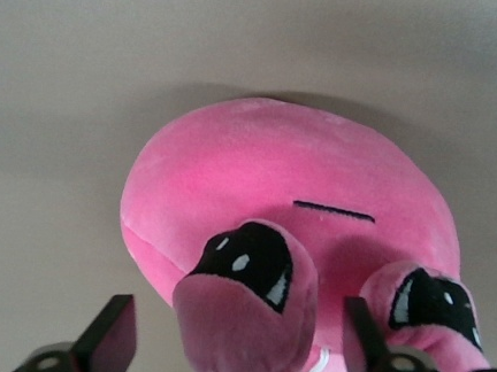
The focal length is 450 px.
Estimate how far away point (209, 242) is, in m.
0.16
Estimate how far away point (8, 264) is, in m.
0.35
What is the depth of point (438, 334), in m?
0.14
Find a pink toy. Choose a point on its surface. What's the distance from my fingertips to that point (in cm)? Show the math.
Where the fingertips would meet: at (237, 329), depth ≈ 16.4 cm
Pink toy: at (268, 210), depth ≈ 18.0 cm
Ahead = object depth − fingertip depth = 18.0 − 16.4 = 1.6 cm
Right of the fingertips ≈ 1.1 cm
Down from the fingertips ≈ -4.2 cm
Distance = √(ahead² + right² + down²) = √(1.6² + 1.1² + (-4.2)²) = 4.6 cm
